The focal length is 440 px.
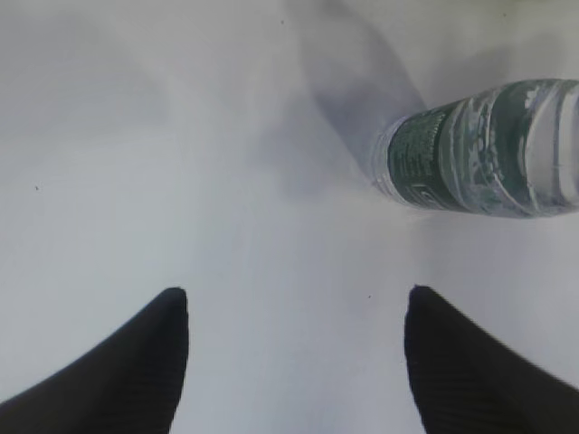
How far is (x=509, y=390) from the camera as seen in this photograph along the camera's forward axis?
0.239 ft

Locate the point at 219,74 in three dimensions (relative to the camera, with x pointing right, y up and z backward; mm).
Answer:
(-40, 73, -255)

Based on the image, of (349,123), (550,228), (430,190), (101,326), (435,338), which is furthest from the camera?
(550,228)

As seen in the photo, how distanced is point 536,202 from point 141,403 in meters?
0.151

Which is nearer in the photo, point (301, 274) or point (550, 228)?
point (301, 274)

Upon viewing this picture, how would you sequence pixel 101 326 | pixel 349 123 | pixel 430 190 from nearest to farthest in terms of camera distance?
pixel 430 190 < pixel 101 326 < pixel 349 123

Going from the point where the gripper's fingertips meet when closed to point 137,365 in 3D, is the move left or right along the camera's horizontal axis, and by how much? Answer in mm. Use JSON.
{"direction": "left", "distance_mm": 31}

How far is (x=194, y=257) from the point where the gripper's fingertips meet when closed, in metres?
0.147

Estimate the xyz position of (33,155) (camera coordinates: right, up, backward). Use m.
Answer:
(-0.135, 0.024, -0.236)

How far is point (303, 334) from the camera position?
27.2 centimetres

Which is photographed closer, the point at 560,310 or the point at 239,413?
the point at 239,413

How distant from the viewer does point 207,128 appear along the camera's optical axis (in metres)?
0.255

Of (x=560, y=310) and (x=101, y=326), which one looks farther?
(x=560, y=310)

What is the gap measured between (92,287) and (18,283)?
3.6cm

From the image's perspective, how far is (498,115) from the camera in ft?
0.571

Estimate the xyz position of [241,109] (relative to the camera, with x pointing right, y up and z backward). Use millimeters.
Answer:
(-28, 54, -258)

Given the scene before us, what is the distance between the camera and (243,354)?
26.5cm

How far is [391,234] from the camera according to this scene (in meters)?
0.282

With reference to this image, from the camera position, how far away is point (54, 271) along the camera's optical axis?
241 mm

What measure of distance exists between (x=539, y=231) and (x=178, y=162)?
242 millimetres

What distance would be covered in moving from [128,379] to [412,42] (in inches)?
10.26

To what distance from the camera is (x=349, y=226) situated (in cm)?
27.6

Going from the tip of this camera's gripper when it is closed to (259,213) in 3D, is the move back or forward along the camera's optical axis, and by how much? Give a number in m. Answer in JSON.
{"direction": "forward", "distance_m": 0.143}

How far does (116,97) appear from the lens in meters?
0.244

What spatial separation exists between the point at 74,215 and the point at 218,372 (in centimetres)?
12.0

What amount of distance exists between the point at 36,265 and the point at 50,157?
0.189 feet

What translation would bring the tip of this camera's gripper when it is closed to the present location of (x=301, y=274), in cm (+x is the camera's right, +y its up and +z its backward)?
(0.5, -1.2, -15.0)
